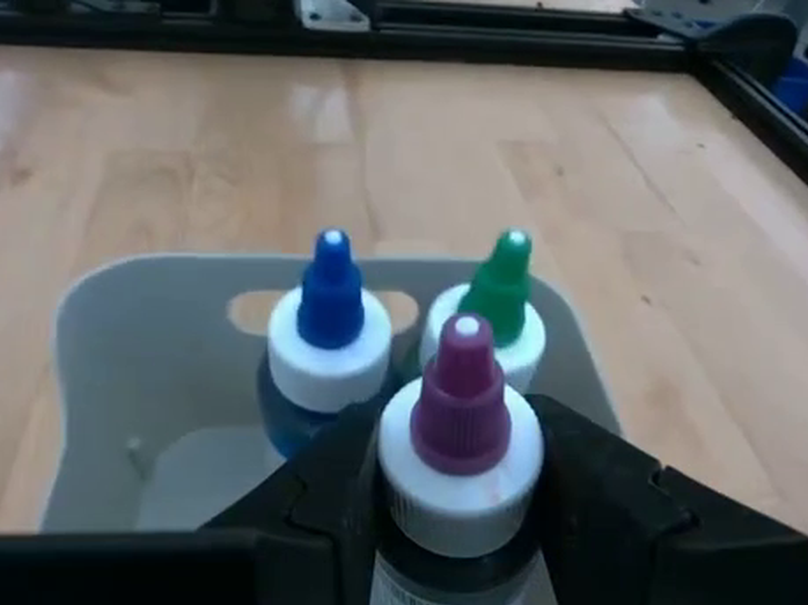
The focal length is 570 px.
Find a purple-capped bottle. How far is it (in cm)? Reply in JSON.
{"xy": [460, 463], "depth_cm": 8.2}
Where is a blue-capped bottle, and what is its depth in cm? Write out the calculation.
Location: (328, 335)
Endpoints: (267, 352), (389, 339)
Apparent size = √((389 − 267)² + (352 − 339)²) = 123 px
Physical size ≈ 2.5 cm
Depth = focal length × physical size / apparent size = 570 × 2.5 / 123 = 11.6 cm
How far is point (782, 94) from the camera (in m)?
2.109
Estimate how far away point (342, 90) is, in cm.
39.5
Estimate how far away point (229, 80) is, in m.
0.389
